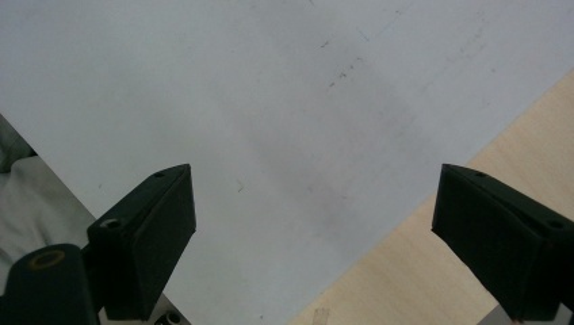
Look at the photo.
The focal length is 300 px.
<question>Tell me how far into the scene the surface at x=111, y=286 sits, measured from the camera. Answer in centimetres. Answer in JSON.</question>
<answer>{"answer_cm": 6}</answer>
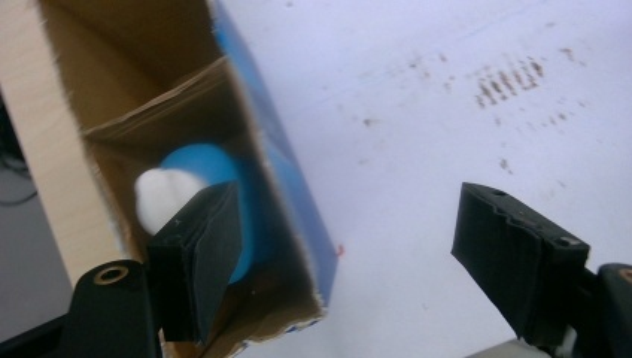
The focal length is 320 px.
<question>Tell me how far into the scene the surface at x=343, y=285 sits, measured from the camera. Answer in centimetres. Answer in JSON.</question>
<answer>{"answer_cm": 33}</answer>
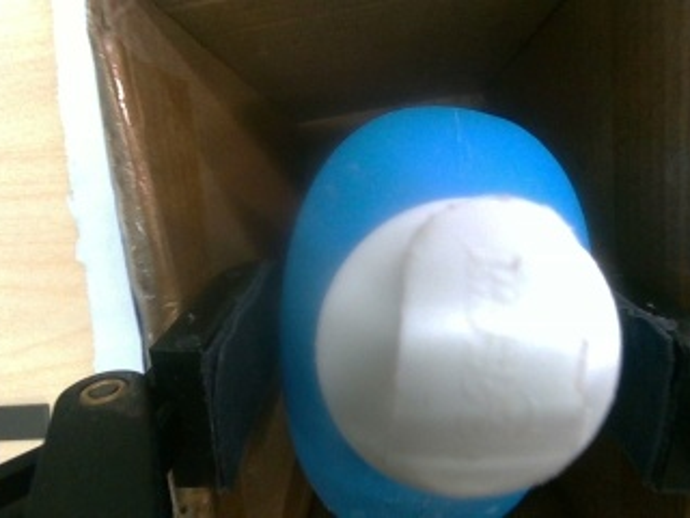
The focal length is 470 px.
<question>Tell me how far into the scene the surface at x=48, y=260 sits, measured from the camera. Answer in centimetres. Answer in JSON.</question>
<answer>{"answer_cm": 28}</answer>
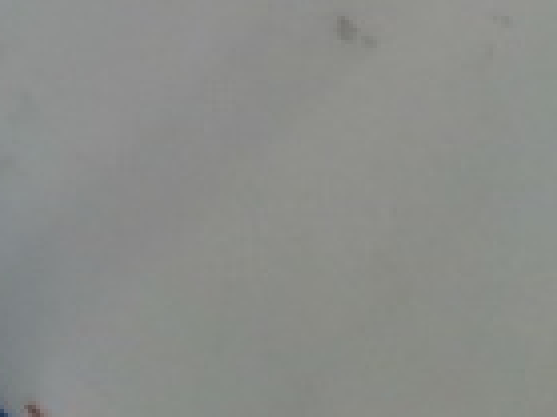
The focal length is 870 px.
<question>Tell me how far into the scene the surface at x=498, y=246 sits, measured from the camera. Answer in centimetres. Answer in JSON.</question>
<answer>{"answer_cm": 33}</answer>
